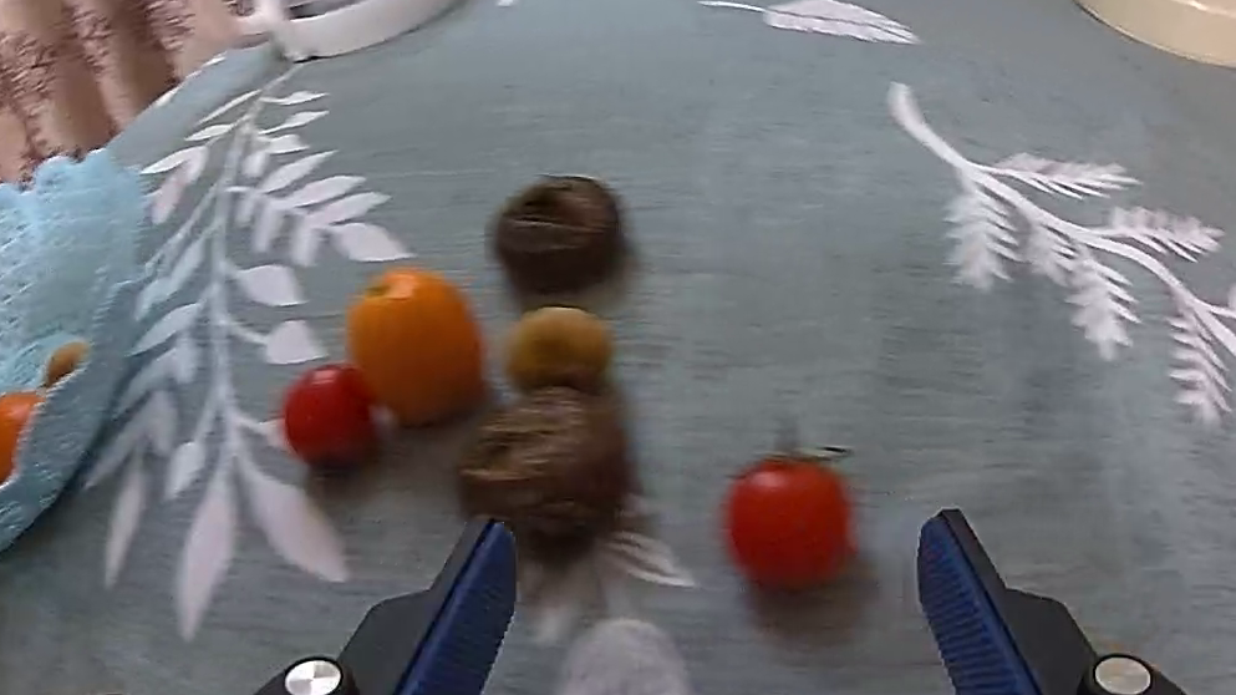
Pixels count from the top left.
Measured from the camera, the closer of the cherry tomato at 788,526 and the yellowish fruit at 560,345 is the cherry tomato.
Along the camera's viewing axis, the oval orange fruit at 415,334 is 17.8 centimeters out.
